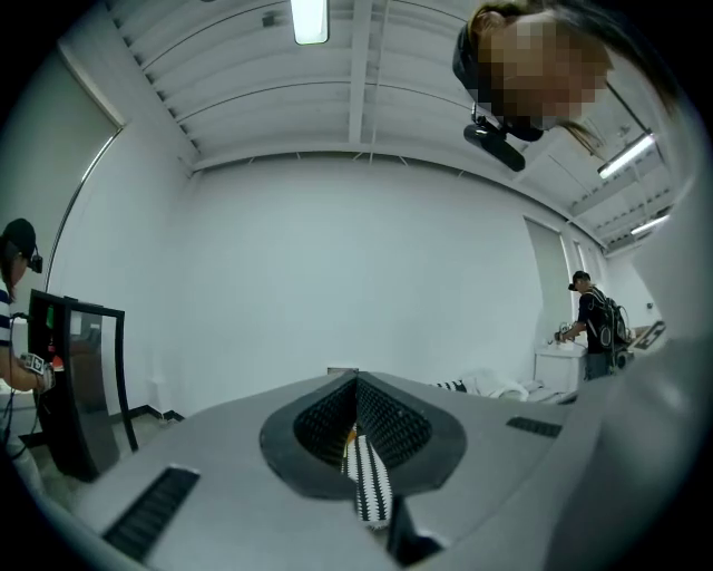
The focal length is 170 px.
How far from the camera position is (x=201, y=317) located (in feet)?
3.579

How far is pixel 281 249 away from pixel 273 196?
58.0cm

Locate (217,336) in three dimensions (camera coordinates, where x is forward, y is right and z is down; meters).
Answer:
(1.071, -1.081, 0.386)

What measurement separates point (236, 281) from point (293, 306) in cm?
53.3

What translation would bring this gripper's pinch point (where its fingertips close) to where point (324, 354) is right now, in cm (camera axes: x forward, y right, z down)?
(98.7, -22.2, 40.7)

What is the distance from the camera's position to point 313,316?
45.33 inches

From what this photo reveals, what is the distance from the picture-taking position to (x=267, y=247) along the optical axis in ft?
4.102

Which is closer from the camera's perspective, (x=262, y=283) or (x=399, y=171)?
(x=262, y=283)

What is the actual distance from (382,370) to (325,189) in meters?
1.584

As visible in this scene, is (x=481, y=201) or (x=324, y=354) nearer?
(x=324, y=354)

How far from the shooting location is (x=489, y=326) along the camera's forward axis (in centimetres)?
119.5

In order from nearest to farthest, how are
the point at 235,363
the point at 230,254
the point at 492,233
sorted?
the point at 235,363, the point at 230,254, the point at 492,233

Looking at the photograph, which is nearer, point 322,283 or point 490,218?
point 322,283

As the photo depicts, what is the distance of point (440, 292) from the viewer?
123.7 centimetres

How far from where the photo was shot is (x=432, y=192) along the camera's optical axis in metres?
1.464

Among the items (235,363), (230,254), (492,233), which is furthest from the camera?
(492,233)

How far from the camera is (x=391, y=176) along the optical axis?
1.478 m

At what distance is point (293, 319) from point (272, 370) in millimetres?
403

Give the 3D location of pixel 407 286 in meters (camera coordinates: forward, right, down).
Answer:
(1.235, 0.385, -0.007)

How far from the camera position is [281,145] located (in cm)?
130.0

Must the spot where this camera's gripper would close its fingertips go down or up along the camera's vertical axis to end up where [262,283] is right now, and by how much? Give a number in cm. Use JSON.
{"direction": "up", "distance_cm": 7.8}

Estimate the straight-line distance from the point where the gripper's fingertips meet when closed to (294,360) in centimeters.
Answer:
115.4

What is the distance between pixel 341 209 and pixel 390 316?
0.969 metres

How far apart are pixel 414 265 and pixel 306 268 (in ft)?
2.732

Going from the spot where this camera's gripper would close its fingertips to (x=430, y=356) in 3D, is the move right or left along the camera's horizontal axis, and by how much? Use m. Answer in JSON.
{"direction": "right", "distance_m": 0.539}

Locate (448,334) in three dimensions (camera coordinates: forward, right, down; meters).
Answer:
(1.169, 0.706, 0.360)

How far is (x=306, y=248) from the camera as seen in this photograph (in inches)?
49.71
